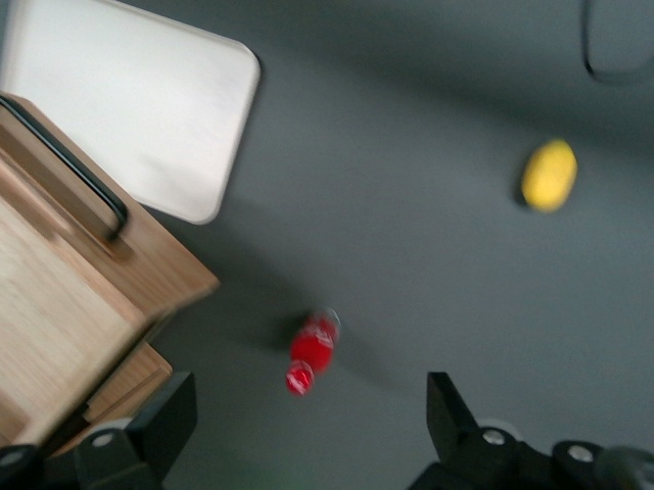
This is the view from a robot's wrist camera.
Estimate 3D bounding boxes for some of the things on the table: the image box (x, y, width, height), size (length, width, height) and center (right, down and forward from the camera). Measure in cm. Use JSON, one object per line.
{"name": "red bottle", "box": [286, 309, 54, 87], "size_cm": [4.9, 4.2, 18.8], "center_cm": [-1.3, 12.8, 52.2]}
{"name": "yellow lemon", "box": [521, 140, 56, 72], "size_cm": [9.1, 6.0, 5.0], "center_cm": [29.3, -9.3, 51.9]}

